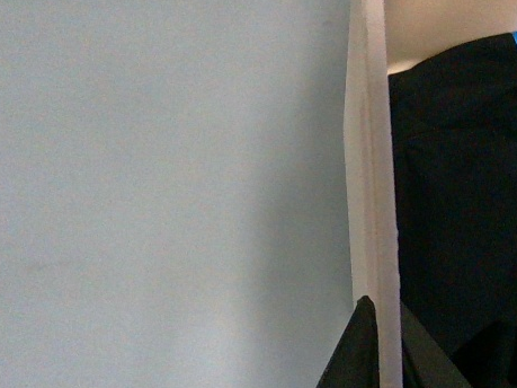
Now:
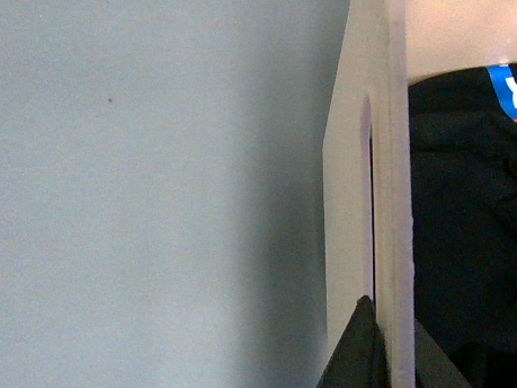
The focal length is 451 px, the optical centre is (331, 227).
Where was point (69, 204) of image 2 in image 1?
[125, 191]
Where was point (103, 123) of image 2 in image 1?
[152, 117]
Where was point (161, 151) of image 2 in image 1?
[205, 139]
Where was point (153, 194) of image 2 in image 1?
[200, 178]
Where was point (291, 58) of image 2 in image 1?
[318, 47]
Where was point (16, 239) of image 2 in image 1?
[81, 224]
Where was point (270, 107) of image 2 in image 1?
[302, 93]
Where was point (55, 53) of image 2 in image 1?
[107, 57]
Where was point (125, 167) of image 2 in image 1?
[174, 155]
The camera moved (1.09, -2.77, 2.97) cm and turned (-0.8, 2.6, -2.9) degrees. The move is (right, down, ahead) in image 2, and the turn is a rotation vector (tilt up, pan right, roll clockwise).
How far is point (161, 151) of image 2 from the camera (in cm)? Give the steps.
Match in image 1: (205, 139)
Lens distortion: small
Without the rotation = (205, 139) rotated by (0.8, -2.6, 2.9) degrees = (187, 124)
Shift in y = 124 − 151 = -27 px
Pixels from centre = 124 − 227 = -103 px
Depth = (focal length × move down − pixels from centre × move ahead) / shift = (451 × (-2.77) − (-103) × 2.97) / (-27) = (-1249.27 − (-305.91)) / (-27) = -943.36 / (-27) = 34.9 cm
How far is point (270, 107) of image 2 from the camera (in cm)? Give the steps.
Match in image 1: (302, 93)
Lens distortion: small
Without the rotation = (302, 93) rotated by (0.8, -2.6, 2.9) degrees = (288, 84)
Shift in y = 84 − 107 = -23 px
Pixels from centre = 84 − 227 = -143 px
Depth = (focal length × move down − pixels from centre × move ahead) / shift = (451 × (-2.77) − (-143) × 2.97) / (-23) = (-1249.27 − (-424.71)) / (-23) = -824.56 / (-23) = 35.9 cm
